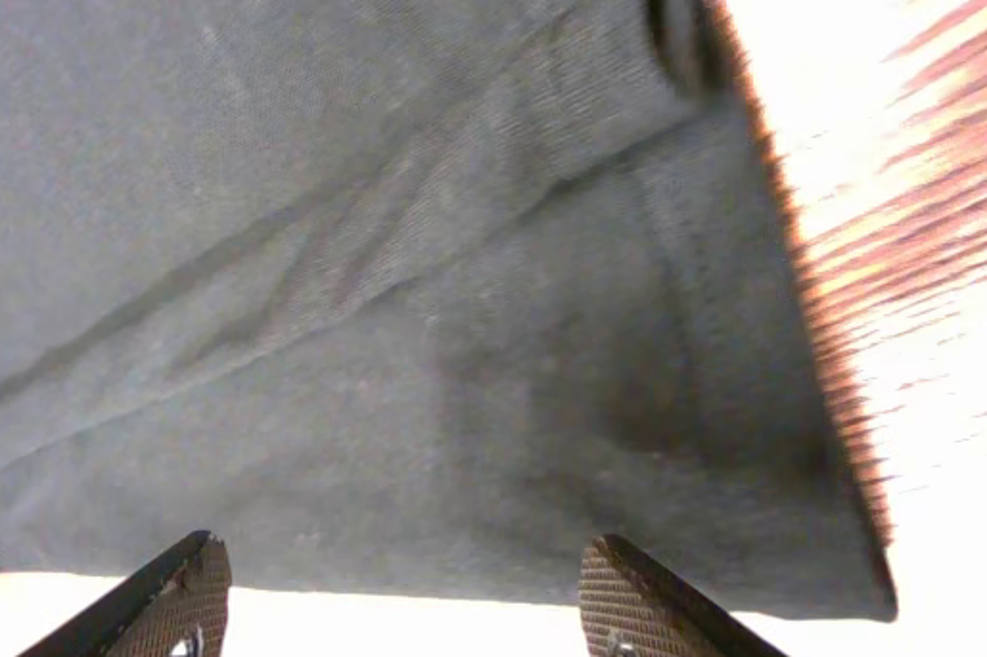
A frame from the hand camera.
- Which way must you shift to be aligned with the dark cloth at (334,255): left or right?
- Left
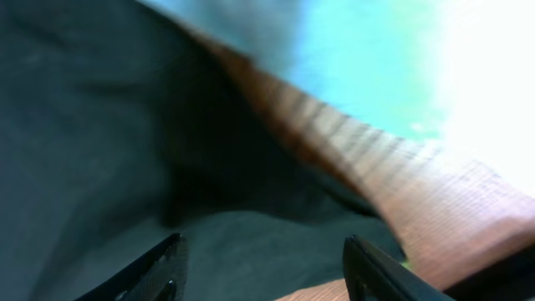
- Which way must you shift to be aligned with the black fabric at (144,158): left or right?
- Left
